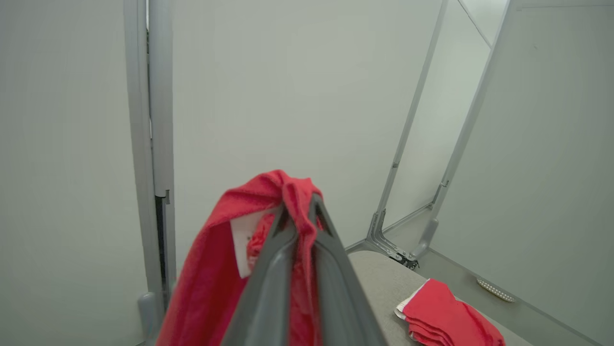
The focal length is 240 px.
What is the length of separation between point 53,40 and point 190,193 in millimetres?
276

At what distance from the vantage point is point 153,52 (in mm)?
329

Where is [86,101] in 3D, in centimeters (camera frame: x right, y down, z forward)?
(-29.5, -11.0, 30.2)

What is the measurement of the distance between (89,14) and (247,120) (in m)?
0.25

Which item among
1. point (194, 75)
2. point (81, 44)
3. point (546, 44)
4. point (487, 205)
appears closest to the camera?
point (81, 44)

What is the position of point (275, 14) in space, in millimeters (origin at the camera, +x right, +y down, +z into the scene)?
(-56, -300, 410)

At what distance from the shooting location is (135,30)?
11.98 inches

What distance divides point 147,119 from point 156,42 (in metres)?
0.11

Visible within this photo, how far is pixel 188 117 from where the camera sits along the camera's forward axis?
0.39 meters

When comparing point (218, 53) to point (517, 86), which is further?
point (517, 86)

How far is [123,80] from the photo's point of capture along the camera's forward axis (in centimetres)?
32.0

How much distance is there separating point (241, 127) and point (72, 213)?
0.30m

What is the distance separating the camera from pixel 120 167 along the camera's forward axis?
357mm

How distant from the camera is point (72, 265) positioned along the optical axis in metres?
0.37

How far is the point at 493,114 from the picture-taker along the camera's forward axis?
0.69 m

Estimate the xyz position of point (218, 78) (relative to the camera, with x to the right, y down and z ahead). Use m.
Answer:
(-0.149, -0.178, 0.394)

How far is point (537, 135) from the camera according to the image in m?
0.63

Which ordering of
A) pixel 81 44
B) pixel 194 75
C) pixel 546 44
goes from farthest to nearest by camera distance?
1. pixel 546 44
2. pixel 194 75
3. pixel 81 44

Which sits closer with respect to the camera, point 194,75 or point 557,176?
point 194,75

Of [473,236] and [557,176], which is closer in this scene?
[557,176]

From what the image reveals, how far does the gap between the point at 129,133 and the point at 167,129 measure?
5.2cm

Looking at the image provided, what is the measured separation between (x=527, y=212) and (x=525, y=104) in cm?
31.2

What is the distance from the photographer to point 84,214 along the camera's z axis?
350mm
